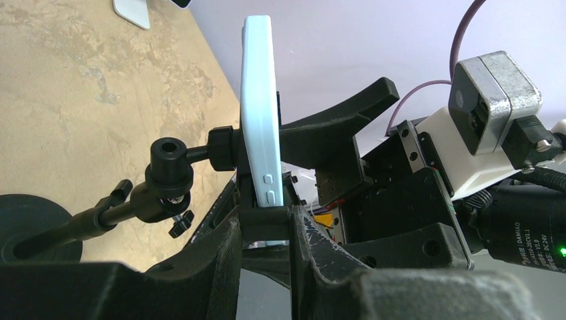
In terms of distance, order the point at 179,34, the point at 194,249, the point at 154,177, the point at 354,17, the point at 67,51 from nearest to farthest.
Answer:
the point at 194,249
the point at 154,177
the point at 67,51
the point at 179,34
the point at 354,17

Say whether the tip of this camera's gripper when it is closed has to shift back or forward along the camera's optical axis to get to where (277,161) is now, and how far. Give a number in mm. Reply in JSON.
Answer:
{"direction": "back", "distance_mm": 36}

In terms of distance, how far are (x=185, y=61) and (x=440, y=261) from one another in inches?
23.73

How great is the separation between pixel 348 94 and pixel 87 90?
562 millimetres

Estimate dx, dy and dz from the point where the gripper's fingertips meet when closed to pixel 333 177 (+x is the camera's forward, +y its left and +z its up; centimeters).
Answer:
(7.9, -4.4, 1.3)

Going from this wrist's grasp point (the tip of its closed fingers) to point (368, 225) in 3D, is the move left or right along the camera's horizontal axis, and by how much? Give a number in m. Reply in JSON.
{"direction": "right", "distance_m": 0.063}

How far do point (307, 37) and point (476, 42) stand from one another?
0.374 meters

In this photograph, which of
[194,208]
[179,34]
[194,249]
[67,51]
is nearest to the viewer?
[194,249]

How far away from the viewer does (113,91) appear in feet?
1.380

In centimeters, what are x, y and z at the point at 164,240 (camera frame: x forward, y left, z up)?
(43.0, 18.5, -11.7)

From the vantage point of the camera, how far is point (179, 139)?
521mm

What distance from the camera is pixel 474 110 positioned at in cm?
14.7

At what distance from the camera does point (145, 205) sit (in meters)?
0.185

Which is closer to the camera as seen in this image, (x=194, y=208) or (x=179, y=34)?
(x=194, y=208)

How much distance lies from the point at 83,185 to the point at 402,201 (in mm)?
362

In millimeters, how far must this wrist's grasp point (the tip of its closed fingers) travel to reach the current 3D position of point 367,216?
79

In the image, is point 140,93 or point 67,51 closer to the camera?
point 67,51

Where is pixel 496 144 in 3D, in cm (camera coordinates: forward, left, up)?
(14.9, -11.0, 1.0)

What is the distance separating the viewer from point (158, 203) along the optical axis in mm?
180

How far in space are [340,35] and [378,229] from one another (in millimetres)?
600

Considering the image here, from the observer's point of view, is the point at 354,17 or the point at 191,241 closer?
the point at 191,241

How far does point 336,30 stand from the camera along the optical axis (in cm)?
67.0

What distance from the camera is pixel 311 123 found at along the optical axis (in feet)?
0.688

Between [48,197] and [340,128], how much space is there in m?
0.322

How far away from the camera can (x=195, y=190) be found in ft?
1.708

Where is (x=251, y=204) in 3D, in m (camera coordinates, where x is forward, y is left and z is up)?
(0.131, 0.016, -0.019)

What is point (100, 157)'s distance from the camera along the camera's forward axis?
37.5cm
